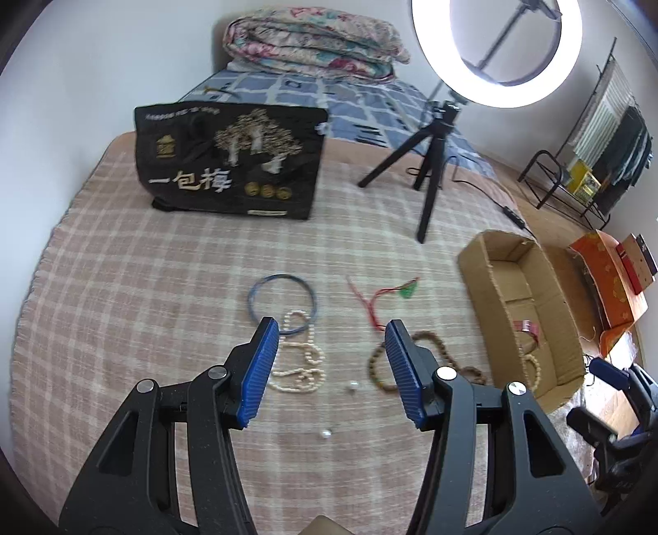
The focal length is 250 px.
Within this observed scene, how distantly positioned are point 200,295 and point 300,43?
39.23 inches

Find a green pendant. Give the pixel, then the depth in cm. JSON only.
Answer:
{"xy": [408, 291], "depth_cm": 30.1}

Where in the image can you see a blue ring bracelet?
(282,302)

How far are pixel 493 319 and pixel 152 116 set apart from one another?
470 mm

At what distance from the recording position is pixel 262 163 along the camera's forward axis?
268mm

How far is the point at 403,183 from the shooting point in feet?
1.450

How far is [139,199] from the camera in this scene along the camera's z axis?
0.293 metres

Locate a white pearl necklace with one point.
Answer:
(302, 362)

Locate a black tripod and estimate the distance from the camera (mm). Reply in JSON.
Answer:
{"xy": [432, 164], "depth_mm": 312}

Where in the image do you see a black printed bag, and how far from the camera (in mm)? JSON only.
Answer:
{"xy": [230, 161], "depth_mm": 263}

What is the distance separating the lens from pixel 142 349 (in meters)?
0.190

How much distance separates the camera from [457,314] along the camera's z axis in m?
0.294

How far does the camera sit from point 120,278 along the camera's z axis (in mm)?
222

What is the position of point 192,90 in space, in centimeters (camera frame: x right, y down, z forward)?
(-47.0, -57.8, 62.9)

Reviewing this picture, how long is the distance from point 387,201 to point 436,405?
0.366m

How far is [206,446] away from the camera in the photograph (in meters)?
0.044

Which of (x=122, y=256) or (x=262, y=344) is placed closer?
(x=262, y=344)

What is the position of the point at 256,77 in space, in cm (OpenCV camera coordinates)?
(-27.4, -68.1, 74.3)

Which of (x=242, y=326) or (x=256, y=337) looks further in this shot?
(x=242, y=326)

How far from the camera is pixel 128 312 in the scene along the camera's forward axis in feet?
0.671

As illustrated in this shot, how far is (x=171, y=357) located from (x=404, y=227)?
34.8 centimetres

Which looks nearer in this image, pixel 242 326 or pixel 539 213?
pixel 242 326
